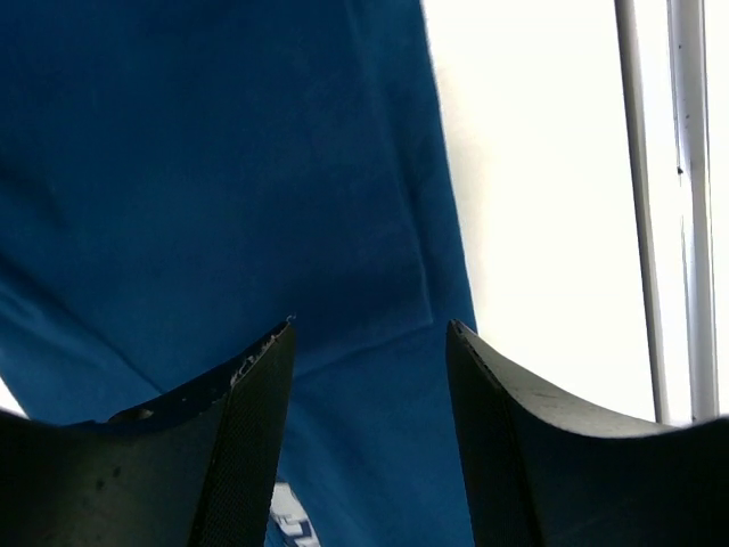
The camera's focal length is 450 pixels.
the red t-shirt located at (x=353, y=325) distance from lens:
Red t-shirt not visible.
measured depth of the spot at pixel (x=562, y=109):
152mm.
the spot at pixel (x=141, y=88) z-depth:
159mm.
distance from camera to the navy t-shirt located at (x=228, y=171):
171mm.
